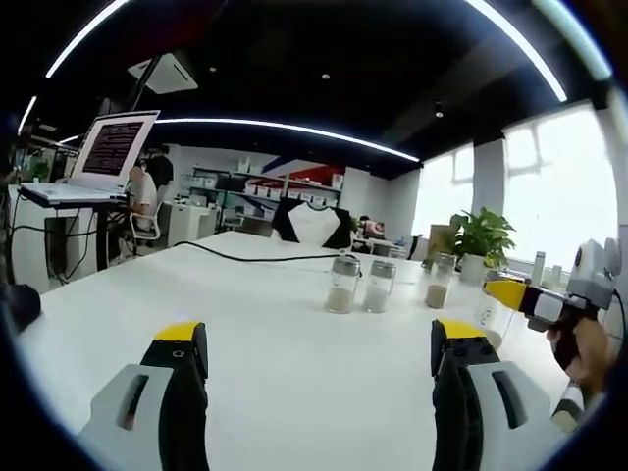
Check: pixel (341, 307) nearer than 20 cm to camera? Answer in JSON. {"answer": false}
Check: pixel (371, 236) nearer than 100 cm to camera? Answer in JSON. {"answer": false}
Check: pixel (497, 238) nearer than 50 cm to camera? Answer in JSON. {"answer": false}
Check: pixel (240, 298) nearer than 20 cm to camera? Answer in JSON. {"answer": false}
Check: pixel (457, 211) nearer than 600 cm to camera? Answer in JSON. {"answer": true}
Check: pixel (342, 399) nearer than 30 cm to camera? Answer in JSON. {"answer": true}
